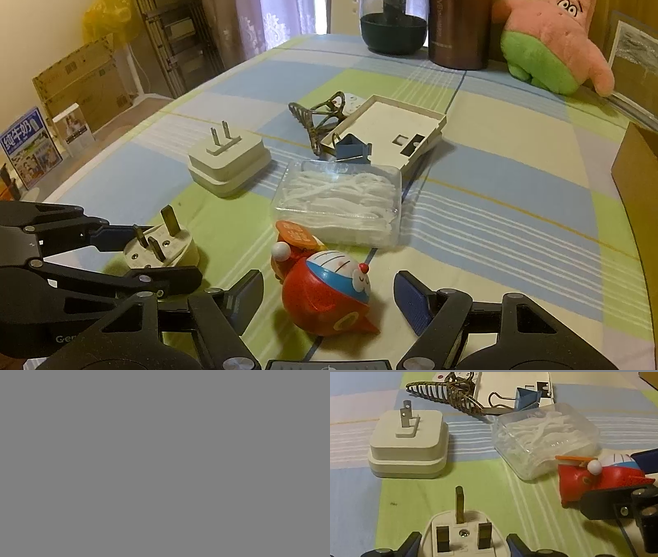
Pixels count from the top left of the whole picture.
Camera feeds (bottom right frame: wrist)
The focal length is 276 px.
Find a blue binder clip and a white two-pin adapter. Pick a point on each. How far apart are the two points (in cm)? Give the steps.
Blue binder clip: pixel (524, 398), depth ~ 24.3 cm
White two-pin adapter: pixel (409, 445), depth ~ 20.2 cm
Gap across the image ~ 10.7 cm
Depth gap = 24.3 - 20.2 = 4.1 cm
Total distance = sqrt(gap across the image**2 + depth gap**2) = sqrt(10.7**2 + 4.1**2) = 11.5 cm
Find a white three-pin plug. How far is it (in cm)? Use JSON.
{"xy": [464, 555], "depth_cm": 13.5}
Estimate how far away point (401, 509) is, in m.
0.191
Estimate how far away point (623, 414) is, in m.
0.286
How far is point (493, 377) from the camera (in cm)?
31.5
